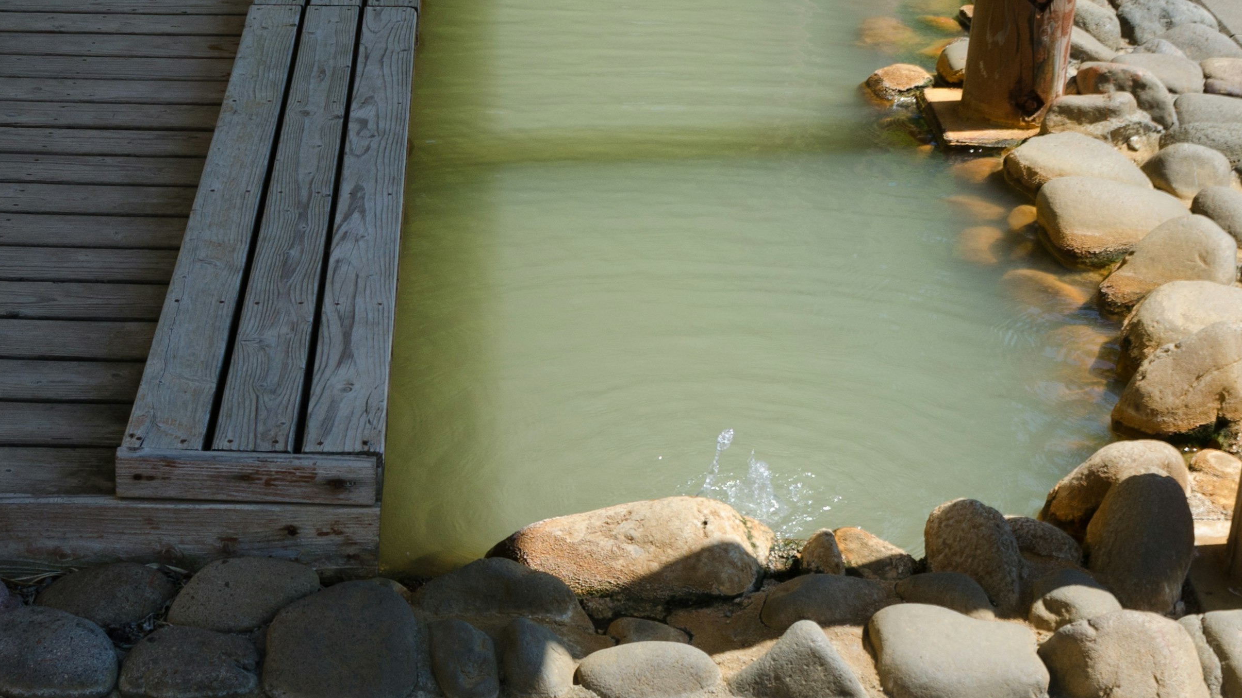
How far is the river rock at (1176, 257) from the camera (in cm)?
443.0
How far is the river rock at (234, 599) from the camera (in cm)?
308.8
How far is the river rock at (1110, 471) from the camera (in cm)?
350.6
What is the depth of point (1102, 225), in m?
4.664
